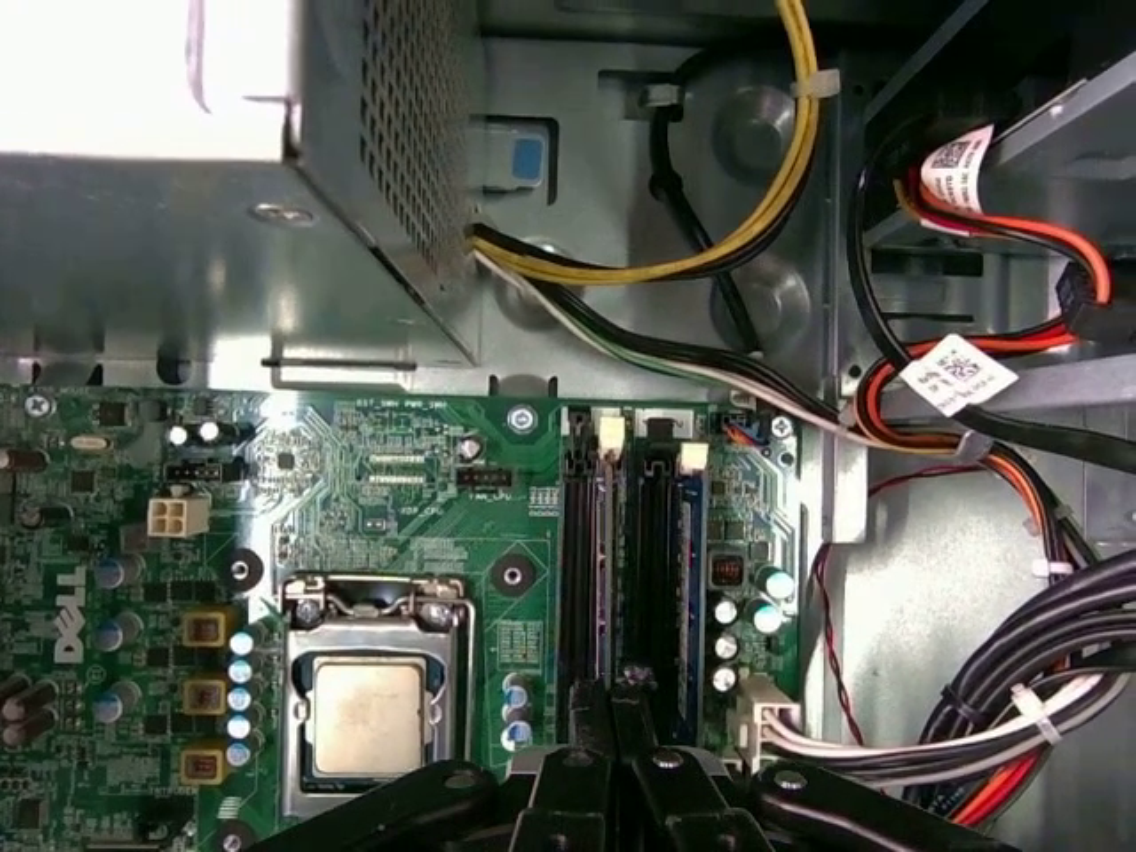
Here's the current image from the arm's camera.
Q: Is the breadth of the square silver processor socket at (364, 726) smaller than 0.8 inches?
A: No
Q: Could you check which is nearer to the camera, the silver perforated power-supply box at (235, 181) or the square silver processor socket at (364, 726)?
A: The silver perforated power-supply box
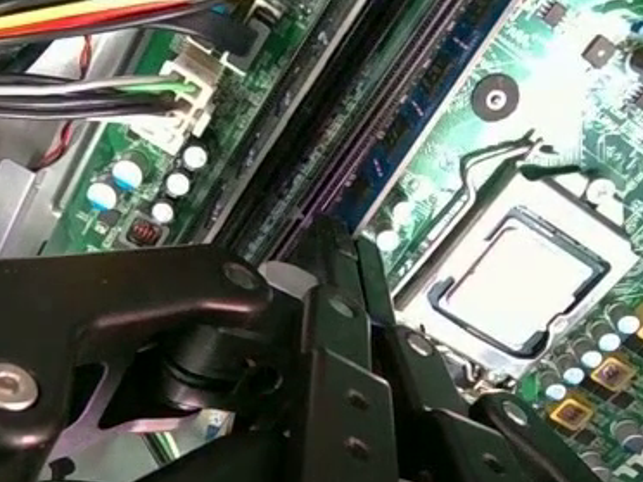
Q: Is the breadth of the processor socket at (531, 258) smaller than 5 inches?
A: Yes
